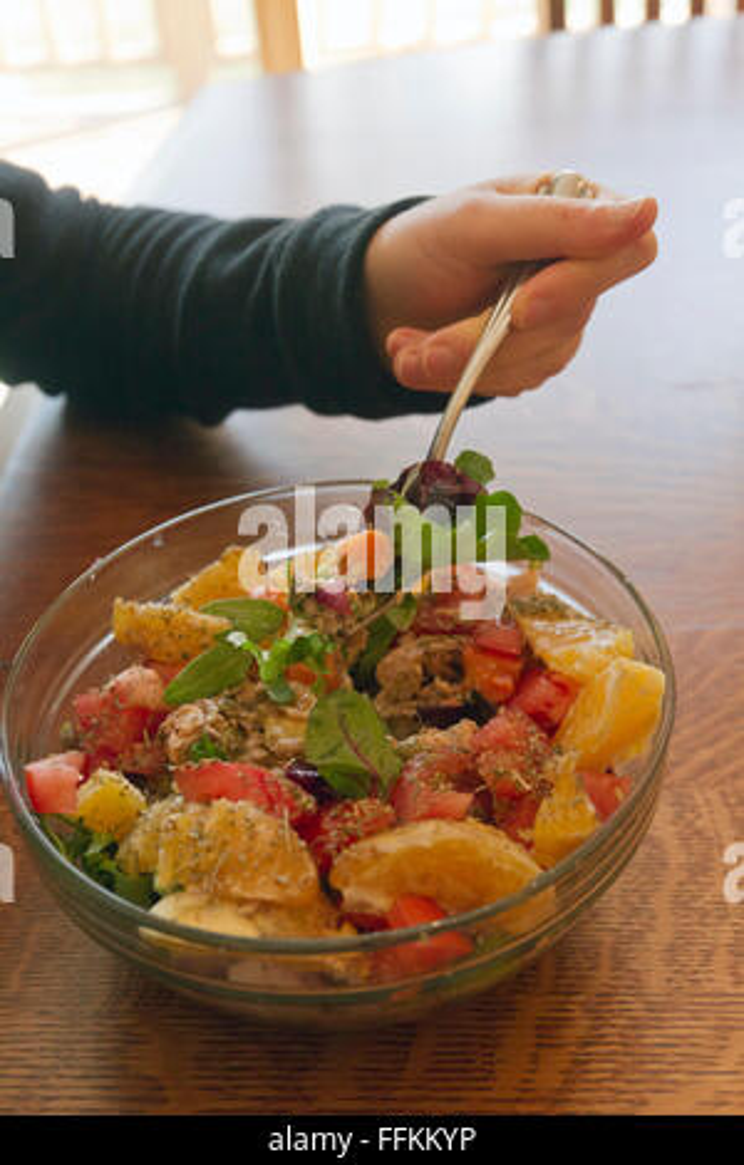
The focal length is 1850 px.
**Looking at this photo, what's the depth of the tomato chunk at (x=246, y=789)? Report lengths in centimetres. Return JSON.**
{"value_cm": 56.6}

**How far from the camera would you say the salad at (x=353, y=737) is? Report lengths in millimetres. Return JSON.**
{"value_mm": 564}

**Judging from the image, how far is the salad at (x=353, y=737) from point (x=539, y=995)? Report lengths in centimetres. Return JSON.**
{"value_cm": 10.5}

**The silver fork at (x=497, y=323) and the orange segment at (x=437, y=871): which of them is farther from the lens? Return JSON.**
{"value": "silver fork"}

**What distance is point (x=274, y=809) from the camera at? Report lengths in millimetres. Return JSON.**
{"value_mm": 563}

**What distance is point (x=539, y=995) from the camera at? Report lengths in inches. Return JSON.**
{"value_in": 23.1}

